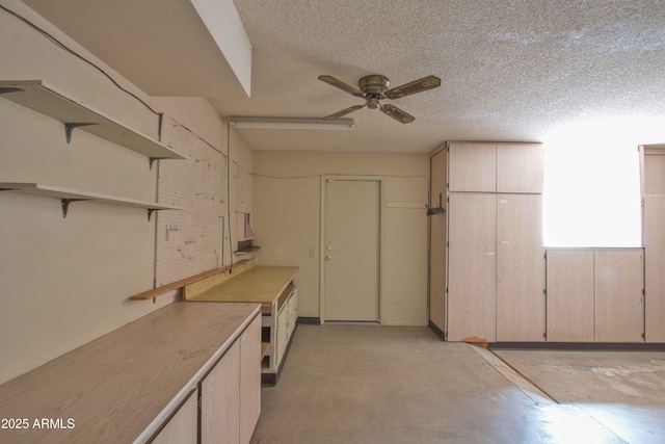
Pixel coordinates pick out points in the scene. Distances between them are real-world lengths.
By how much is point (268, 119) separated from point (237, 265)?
68.3 inches

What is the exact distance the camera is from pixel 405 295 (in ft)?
14.2

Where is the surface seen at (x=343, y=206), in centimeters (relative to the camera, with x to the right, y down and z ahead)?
(17, -24, 441)

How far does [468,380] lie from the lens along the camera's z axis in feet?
9.27

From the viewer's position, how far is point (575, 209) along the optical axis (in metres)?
3.75

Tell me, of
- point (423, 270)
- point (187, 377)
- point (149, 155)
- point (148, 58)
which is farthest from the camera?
point (423, 270)

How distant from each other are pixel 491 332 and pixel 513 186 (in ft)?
6.22

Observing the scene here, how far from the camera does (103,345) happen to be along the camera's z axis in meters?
1.33

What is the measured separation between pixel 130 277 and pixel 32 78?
41.0 inches

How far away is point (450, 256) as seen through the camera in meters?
3.73

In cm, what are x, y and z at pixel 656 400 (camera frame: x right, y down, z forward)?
(289, 159, 256)

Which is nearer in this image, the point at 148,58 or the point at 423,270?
the point at 148,58

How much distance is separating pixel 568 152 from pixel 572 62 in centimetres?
239

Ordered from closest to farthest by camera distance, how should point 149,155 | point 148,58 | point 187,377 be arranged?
point 187,377
point 148,58
point 149,155

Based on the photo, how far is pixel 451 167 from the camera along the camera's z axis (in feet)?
12.3

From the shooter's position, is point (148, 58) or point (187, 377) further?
point (148, 58)

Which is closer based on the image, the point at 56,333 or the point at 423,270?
the point at 56,333

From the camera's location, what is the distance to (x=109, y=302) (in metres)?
1.49

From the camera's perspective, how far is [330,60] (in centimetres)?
199

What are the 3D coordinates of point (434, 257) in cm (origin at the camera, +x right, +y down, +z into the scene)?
(148, 51, 414)

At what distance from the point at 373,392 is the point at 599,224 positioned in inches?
143

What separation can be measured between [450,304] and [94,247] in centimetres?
367

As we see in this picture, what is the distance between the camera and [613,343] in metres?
3.67
